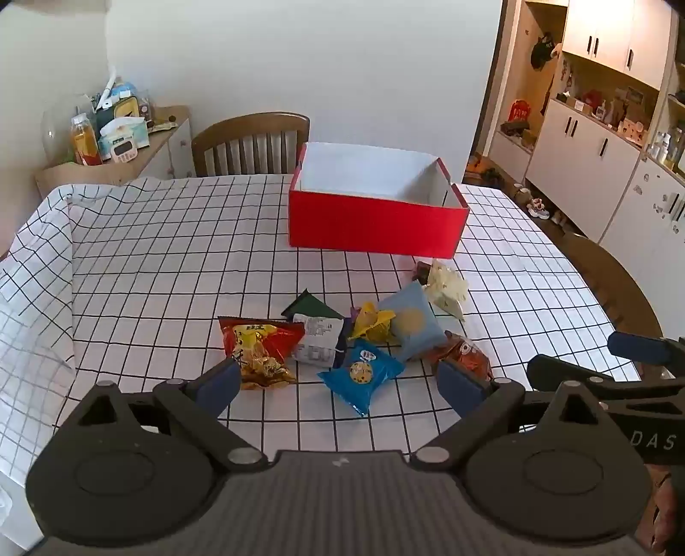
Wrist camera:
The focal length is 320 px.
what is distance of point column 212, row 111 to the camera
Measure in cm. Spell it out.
one hundred nine centimetres

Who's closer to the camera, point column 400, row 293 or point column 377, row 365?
point column 377, row 365

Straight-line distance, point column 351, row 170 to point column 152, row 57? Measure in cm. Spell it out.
one hundred two centimetres

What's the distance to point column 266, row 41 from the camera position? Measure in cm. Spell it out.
ninety-two centimetres

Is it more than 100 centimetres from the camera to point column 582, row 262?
no

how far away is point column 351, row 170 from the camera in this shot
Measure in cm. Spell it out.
sixty-three centimetres

